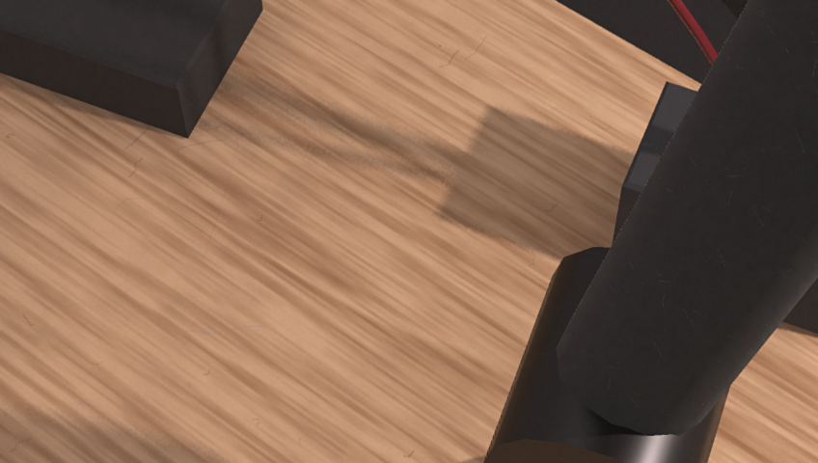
| more remote of the point at <568, 395> and the point at <622, 218> | the point at <622, 218> |
| d(the point at <177, 25>, the point at <369, 301>) | 7.0 inches |
| the point at <608, 235> z distance from camera | 36.0 inches |
| direct distance the point at <204, 116>–the point at <524, 125> | 6.8 inches |
| Euclidean the point at <568, 395>–the point at <622, 218> | 9.7 inches |
| the point at <177, 25> depth value | 36.5 inches |
| the point at <524, 125> depth from viewpoint | 37.4 inches |
